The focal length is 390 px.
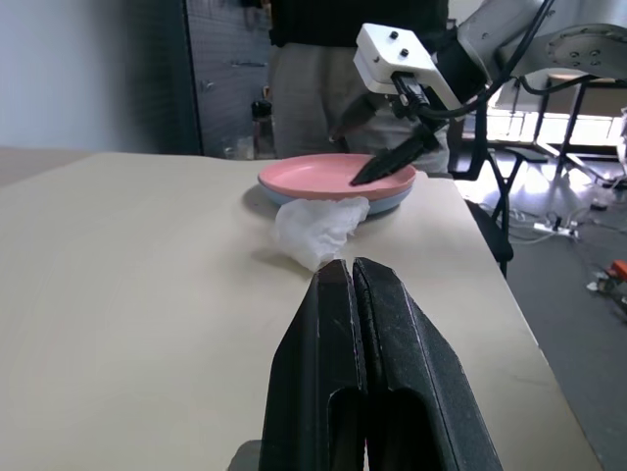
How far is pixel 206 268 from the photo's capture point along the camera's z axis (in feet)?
1.071

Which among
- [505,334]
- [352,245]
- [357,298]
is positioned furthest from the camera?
[352,245]

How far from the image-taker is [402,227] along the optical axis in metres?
0.405

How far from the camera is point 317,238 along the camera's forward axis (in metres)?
0.314

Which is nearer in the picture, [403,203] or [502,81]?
[502,81]

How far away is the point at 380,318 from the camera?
0.228 ft

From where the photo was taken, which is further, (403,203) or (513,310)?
(403,203)

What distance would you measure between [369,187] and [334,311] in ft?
1.342

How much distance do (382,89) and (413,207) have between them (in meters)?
0.196

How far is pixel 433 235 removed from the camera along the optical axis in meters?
0.390

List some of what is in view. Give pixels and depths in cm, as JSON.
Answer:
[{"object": "blue plate", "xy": [387, 201], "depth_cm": 41.9}]

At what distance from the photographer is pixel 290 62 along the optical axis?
0.784m

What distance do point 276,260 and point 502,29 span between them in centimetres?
25.2

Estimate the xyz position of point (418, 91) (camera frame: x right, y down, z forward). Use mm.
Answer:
(75, -104, 278)

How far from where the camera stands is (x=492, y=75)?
1.010 feet

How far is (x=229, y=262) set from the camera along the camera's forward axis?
33.6 centimetres

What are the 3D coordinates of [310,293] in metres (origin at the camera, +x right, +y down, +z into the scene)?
(-0.001, 0.012, 0.080)

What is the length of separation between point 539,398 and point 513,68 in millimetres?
223
